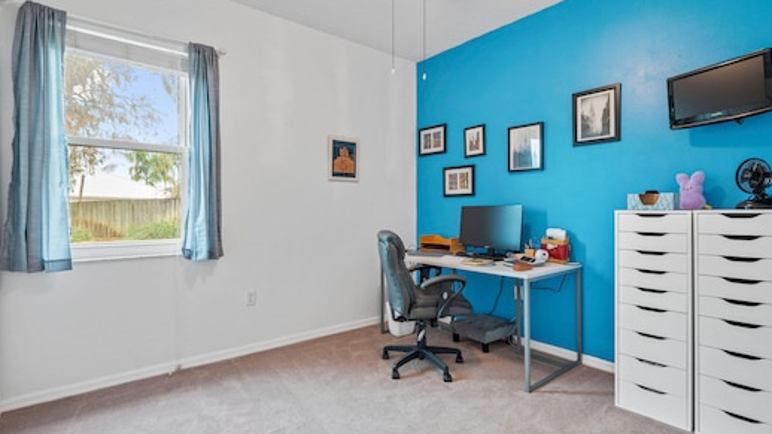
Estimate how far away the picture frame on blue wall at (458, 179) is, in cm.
388.6
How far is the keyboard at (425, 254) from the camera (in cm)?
355.3
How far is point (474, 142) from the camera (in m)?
3.74
